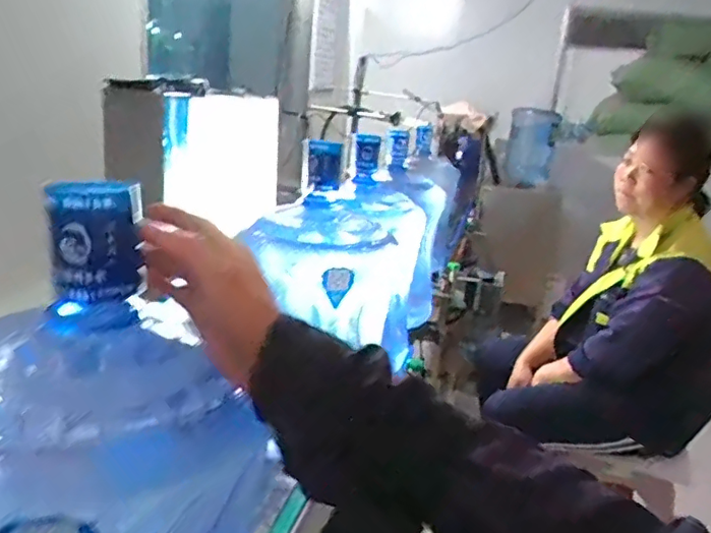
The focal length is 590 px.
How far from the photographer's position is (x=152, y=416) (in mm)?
517

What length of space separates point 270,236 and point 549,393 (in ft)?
3.494

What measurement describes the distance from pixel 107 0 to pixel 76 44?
199 millimetres

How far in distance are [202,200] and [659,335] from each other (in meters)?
1.375

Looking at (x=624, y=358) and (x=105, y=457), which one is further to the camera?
(x=624, y=358)

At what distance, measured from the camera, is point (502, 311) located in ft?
7.211

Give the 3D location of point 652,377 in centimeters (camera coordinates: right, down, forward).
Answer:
(73.0, 27.4, 146.1)

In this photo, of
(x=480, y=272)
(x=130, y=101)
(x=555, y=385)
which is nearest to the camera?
(x=130, y=101)

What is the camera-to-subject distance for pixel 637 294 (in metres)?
1.395

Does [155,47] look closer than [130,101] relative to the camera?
No

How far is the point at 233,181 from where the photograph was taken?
1.951m

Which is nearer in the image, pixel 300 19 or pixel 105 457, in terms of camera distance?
pixel 105 457

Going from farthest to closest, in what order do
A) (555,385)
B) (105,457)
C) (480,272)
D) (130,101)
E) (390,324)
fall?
(480,272)
(555,385)
(390,324)
(130,101)
(105,457)

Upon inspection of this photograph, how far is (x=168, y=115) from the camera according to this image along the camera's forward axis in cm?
121.0

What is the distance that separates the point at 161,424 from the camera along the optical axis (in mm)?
521

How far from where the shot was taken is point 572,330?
159.7cm

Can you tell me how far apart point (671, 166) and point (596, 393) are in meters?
0.735

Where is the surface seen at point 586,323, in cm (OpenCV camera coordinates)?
(60.0, 14.9, 154.6)

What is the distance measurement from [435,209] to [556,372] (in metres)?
0.528

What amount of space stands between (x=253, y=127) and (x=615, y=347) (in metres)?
1.202

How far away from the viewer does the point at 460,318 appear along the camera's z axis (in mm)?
2054

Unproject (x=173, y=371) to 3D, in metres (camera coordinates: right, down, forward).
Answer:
(-0.157, 0.091, 0.513)

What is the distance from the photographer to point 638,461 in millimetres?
1495
